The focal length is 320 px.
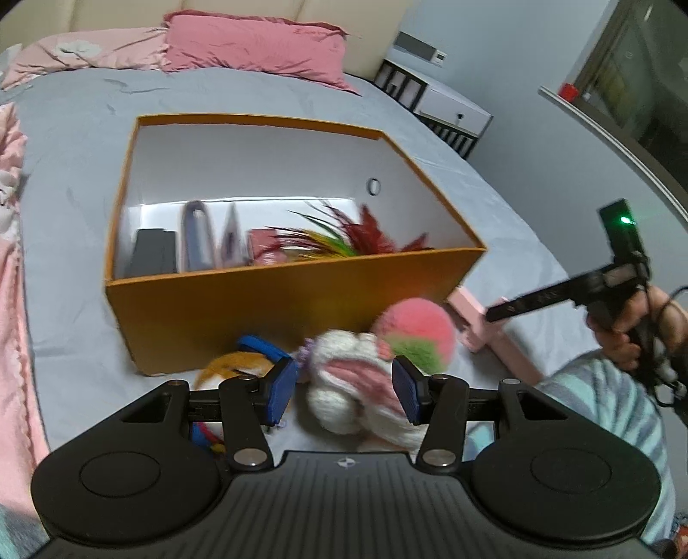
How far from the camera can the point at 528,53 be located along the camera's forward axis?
1174mm

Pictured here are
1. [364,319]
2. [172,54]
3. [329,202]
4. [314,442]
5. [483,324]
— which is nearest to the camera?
[314,442]

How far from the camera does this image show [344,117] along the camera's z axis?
2.492ft

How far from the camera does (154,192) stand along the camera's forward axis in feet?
1.021

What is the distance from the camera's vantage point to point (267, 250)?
0.218 metres

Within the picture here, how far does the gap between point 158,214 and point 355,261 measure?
0.848 feet

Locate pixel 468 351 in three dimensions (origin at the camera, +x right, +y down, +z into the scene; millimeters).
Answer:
(147, 77, 362)

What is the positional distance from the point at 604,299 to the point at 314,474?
0.308 m

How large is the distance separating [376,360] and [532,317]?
38.3 centimetres

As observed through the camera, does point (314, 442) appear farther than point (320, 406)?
Yes

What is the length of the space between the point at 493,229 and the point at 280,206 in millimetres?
464

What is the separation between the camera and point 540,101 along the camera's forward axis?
1.214 meters

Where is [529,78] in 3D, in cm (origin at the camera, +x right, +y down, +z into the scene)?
(97.5, -110.9, 122.3)

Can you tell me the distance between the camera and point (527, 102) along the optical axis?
127.2cm

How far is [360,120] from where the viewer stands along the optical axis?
78.8 cm

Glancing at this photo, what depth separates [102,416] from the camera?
17.5cm

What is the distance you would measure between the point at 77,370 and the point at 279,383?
210 mm

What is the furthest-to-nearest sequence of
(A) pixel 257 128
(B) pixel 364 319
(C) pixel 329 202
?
(C) pixel 329 202 → (A) pixel 257 128 → (B) pixel 364 319

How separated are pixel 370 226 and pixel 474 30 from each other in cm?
182.3

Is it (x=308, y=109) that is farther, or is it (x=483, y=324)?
(x=308, y=109)

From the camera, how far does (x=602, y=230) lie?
108.9cm

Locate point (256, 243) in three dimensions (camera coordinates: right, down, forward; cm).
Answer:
(-6.2, -3.1, 21.8)

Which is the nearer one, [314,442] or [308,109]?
[314,442]
